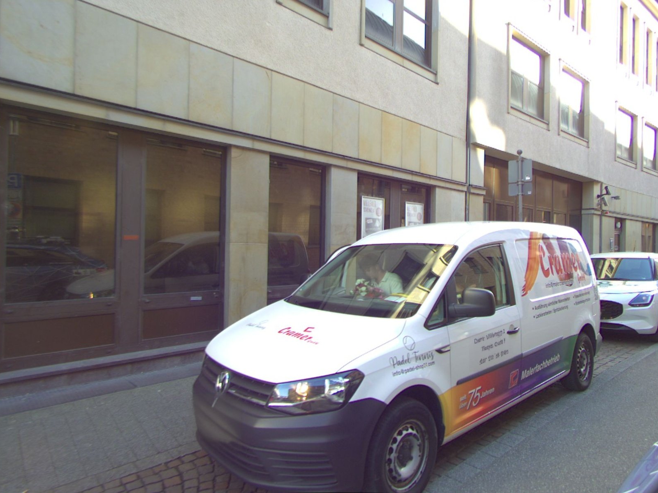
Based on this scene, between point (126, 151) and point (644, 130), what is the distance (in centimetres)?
2061

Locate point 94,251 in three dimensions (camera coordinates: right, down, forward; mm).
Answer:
(-2756, 56, 4879)

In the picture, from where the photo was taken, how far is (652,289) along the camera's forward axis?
21.6 feet

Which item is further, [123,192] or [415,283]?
[123,192]

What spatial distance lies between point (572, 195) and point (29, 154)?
15.1 m

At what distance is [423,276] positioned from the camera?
12.3 ft

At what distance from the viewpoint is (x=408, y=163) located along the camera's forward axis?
26.3 ft

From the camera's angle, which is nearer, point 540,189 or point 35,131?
point 35,131

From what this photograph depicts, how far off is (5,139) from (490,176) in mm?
10213

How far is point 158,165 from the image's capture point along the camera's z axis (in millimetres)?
5036

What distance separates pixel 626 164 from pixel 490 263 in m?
16.6

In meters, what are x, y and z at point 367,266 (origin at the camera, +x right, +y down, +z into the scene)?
(0.40, 0.19, 4.17)

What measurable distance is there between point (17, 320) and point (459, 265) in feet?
13.9

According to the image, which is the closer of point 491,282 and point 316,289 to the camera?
point 491,282

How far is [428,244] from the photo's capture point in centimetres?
345

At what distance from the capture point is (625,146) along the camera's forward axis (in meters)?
16.2

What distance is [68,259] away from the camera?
440 cm

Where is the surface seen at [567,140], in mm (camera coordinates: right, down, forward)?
(7444, -3179, 12509)

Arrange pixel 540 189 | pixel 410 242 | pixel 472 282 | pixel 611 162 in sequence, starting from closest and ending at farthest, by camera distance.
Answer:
pixel 410 242
pixel 472 282
pixel 540 189
pixel 611 162

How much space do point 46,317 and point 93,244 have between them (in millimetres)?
873

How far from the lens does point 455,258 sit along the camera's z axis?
3060 mm

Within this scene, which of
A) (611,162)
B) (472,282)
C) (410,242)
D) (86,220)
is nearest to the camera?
(410,242)

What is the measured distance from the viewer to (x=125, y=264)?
4796 mm
